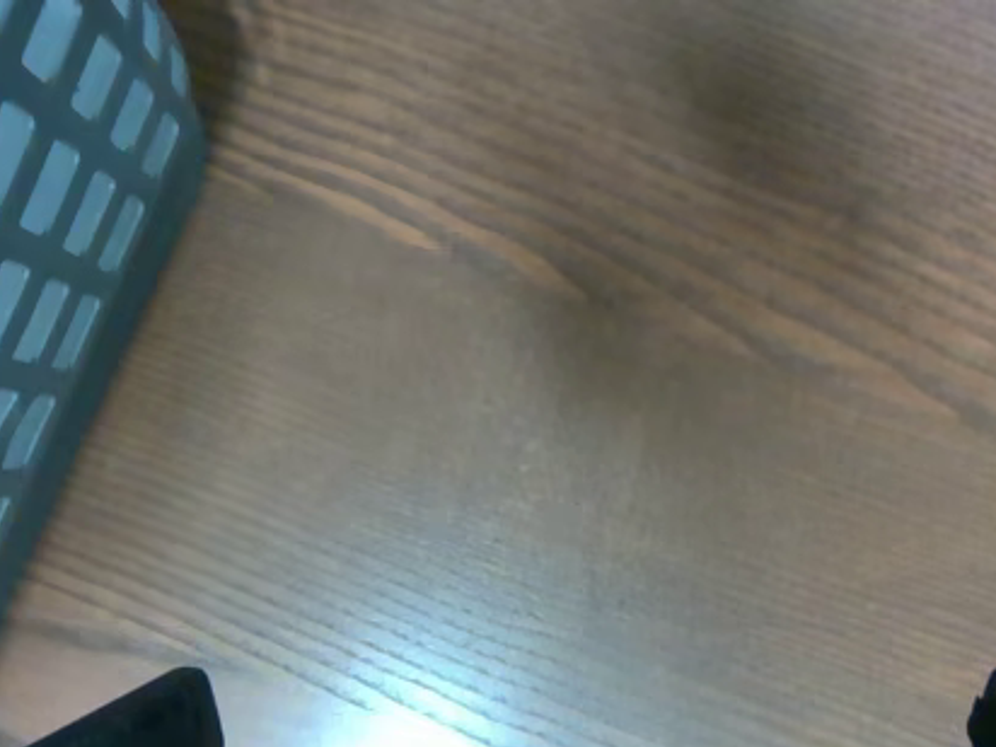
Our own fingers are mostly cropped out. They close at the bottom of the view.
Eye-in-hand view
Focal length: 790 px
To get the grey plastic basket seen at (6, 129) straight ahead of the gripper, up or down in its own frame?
up

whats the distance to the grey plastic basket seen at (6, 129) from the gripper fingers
8.2in

